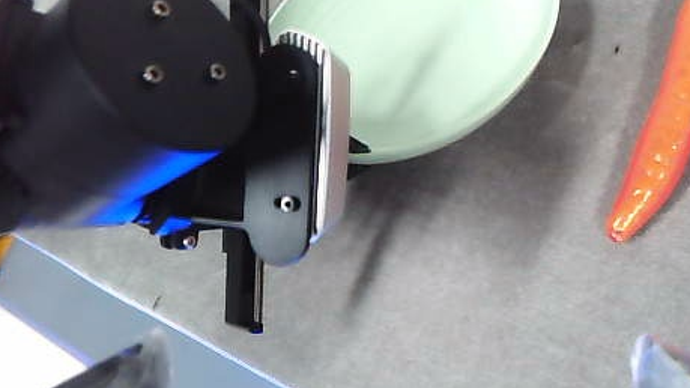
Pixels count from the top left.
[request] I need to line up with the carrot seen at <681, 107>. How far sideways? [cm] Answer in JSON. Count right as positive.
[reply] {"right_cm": 13.5}
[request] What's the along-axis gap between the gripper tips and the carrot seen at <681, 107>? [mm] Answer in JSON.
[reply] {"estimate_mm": 216}
